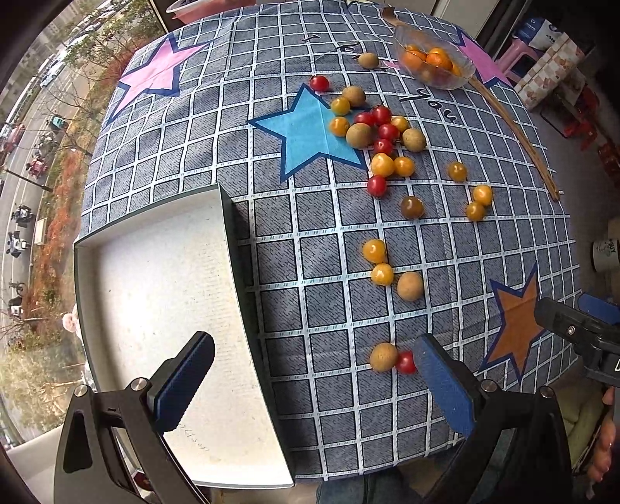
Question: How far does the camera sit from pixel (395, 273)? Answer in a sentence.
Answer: The z-distance from the camera to pixel (395, 273) is 21.7 centimetres.

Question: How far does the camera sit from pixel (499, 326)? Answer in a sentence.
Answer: The z-distance from the camera to pixel (499, 326) is 21.2 centimetres.

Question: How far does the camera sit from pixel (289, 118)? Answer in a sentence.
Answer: The z-distance from the camera to pixel (289, 118) is 23.1 centimetres.

